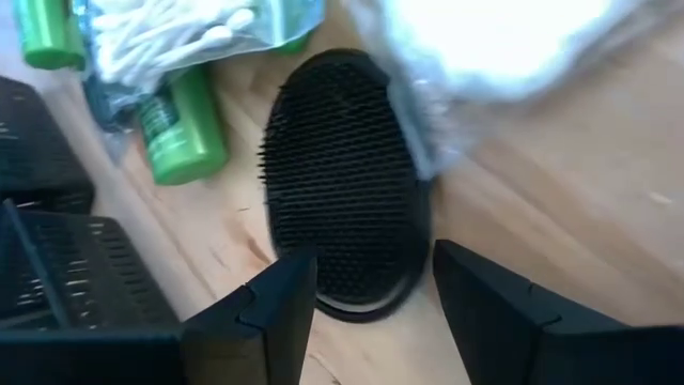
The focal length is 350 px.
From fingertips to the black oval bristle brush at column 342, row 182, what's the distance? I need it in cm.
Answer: 2.8 cm
